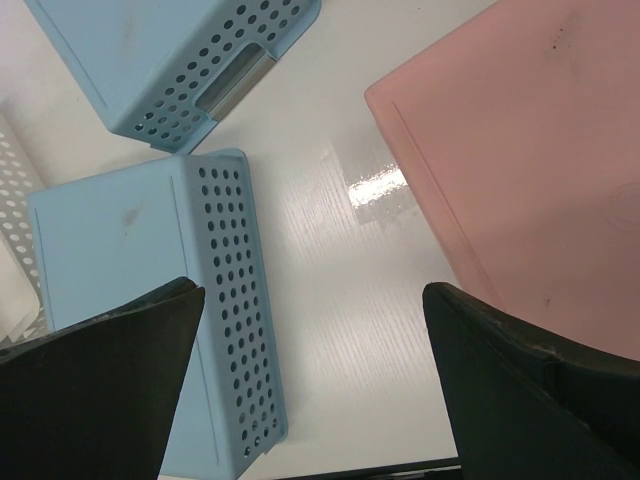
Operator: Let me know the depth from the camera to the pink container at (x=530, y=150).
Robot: about 22.0 cm
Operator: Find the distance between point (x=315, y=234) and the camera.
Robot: about 35.7 cm
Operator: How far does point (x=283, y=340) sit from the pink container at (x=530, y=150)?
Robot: about 26.4 cm
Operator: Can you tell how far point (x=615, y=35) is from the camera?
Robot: about 20.2 cm
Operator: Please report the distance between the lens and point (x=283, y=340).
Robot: about 37.7 cm
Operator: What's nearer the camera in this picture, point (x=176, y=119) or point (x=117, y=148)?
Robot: point (x=176, y=119)
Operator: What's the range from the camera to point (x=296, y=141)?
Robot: about 35.7 cm
